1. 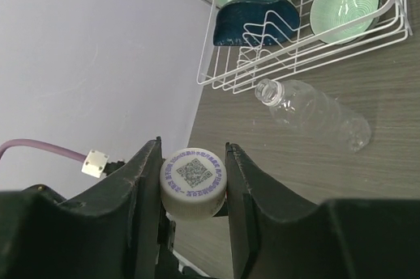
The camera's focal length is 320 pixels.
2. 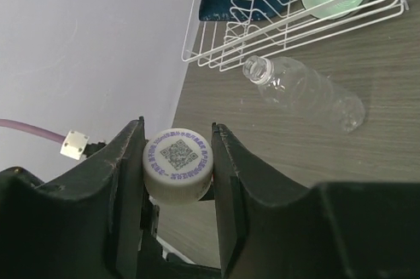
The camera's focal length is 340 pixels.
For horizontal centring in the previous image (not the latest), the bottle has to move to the left.
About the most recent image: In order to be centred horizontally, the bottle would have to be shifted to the left.
